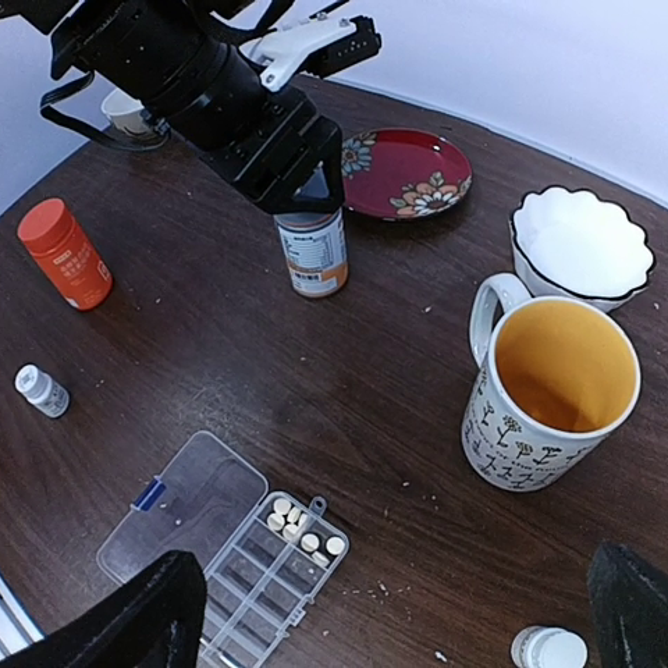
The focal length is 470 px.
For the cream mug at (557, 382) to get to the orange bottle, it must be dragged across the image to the left.
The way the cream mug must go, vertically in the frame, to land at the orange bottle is up.
